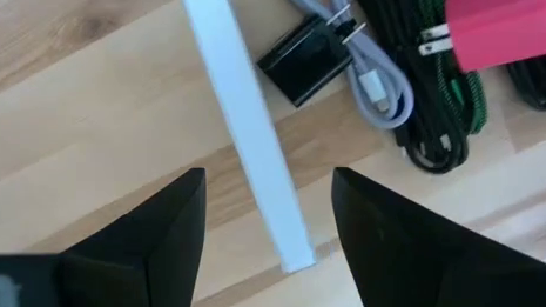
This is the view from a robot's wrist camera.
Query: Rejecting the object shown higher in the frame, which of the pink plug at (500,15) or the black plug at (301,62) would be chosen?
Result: the black plug
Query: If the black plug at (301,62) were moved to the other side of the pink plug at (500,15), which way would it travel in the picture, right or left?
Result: right
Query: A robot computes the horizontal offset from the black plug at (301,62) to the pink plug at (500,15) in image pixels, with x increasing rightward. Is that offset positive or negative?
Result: positive
